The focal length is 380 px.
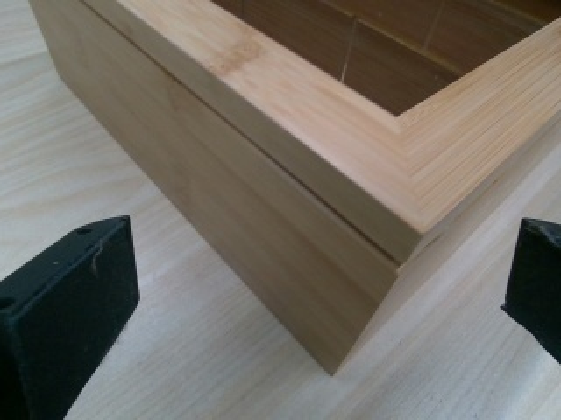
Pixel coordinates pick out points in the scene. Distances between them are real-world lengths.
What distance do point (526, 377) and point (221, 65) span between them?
0.152m

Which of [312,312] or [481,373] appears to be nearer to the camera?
[312,312]

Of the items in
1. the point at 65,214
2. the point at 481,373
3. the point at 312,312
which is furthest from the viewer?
the point at 65,214

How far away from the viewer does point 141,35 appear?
11.5 centimetres

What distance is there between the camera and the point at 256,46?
0.102 m

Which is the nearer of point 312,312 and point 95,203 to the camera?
point 312,312

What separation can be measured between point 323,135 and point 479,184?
3.3 centimetres

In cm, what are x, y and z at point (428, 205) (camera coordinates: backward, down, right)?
(-7.1, -0.1, 2.8)

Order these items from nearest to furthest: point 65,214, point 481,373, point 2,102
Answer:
point 481,373 < point 65,214 < point 2,102

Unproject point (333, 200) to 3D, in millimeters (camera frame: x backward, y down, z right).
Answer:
(-81, -2, 11)

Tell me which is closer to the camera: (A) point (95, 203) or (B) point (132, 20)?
(B) point (132, 20)

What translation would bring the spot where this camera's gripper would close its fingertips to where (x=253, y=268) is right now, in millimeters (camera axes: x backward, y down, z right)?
(-26, 14, -22)

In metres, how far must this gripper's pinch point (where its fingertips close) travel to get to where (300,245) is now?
0.012

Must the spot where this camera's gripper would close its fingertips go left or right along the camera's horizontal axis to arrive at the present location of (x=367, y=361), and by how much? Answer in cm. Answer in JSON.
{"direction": "right", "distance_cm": 2.0}

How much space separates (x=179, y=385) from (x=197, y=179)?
0.072 metres

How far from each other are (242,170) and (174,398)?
81 millimetres

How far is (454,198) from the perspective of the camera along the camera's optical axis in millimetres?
72

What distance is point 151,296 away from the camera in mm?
150

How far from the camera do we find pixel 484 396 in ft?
0.441

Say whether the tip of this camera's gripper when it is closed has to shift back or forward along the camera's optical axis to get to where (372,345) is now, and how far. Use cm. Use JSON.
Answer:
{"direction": "forward", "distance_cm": 3.0}

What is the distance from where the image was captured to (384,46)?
14.4cm

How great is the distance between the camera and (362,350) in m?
0.142

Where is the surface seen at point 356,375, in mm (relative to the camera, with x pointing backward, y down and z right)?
(-136, 60, 28)

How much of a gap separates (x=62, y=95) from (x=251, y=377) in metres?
0.196

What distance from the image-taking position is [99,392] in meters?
0.127

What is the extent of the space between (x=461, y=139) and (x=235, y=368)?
10.5 cm

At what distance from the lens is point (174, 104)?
121mm
